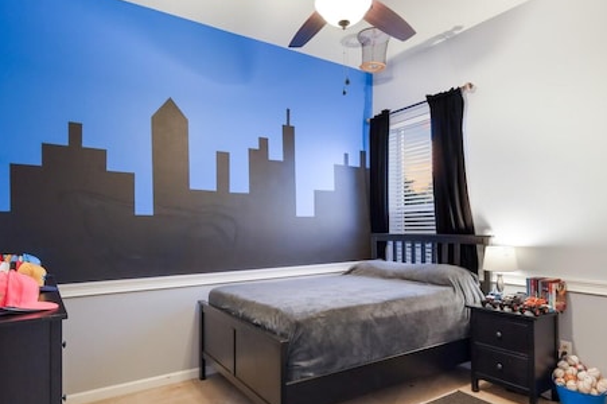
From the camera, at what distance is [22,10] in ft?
9.40

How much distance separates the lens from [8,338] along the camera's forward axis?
124 cm

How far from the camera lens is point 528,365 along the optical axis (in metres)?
2.49

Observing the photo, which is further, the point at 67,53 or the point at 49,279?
the point at 67,53

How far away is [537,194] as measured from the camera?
9.80ft

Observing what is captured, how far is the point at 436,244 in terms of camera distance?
3700 mm

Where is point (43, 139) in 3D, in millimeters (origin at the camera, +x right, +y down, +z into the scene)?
(-1798, -423, 2865)

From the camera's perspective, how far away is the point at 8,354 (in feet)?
4.06

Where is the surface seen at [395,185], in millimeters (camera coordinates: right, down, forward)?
(1013, -173, 4308)

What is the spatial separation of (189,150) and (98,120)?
2.21 feet

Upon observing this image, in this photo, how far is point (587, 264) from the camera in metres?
2.64

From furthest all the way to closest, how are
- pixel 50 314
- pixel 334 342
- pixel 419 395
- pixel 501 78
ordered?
1. pixel 501 78
2. pixel 419 395
3. pixel 334 342
4. pixel 50 314

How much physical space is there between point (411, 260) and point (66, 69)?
3379mm

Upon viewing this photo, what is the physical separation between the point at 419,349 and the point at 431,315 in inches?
10.1

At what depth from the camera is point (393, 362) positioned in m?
2.46

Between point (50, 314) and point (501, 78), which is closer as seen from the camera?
point (50, 314)

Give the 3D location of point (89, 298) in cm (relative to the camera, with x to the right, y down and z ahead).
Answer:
(-155, 71, 289)

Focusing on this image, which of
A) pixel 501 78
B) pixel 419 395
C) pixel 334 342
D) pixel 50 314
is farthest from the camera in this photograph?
pixel 501 78

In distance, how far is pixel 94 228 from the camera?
9.75 feet

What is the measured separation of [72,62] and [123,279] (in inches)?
63.6

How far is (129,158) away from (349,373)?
2.27 meters

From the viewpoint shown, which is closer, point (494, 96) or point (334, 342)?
point (334, 342)

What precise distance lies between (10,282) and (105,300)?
177cm
